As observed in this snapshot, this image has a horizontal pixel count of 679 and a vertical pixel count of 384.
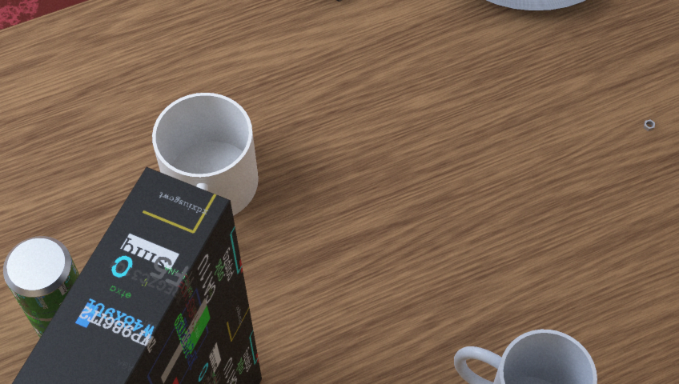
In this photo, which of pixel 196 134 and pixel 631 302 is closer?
pixel 631 302

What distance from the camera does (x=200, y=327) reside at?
0.741m

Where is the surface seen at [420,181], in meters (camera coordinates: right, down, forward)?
(0.077, -0.010, 1.074)

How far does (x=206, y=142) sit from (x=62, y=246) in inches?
9.31

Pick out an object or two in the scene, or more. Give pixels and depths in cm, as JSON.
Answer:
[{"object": "mug", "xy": [208, 146], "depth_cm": 108.9}]

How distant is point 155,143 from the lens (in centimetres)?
99.9

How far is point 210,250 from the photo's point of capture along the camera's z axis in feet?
2.298

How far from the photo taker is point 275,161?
108.6 centimetres

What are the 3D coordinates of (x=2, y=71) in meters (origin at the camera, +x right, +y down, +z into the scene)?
(-0.339, -0.121, 1.138)

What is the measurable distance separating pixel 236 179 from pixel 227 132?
0.080 metres

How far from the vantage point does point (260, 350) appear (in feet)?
3.248

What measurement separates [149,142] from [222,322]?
35.5 centimetres

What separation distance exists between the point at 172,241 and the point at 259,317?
1.087ft

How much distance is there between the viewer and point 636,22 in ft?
3.830

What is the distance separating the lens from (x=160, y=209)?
2.286ft

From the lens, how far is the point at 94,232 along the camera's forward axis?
1048 mm

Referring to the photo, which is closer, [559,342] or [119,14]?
[559,342]

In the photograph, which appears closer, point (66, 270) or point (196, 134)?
point (66, 270)
